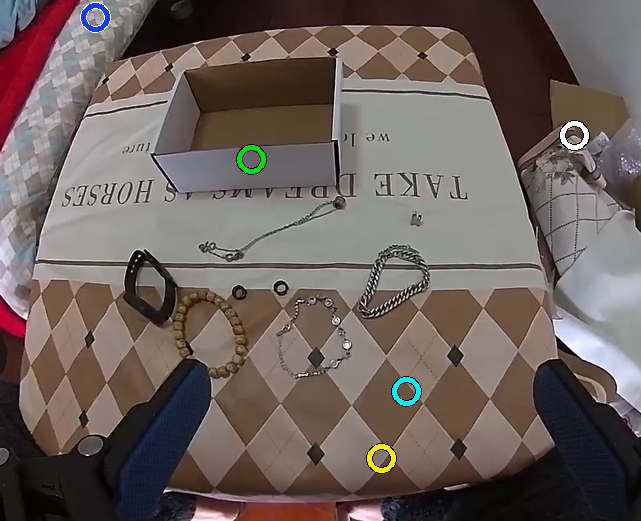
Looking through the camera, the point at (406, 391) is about 12.1 in away.
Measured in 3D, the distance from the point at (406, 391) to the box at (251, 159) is 9.7 in.
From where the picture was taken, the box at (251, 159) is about 13.4 in away.
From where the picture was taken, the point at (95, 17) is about 22.3 in away.
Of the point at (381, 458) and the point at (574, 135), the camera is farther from the point at (574, 135).
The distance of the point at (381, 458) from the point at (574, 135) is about 28.7 in.
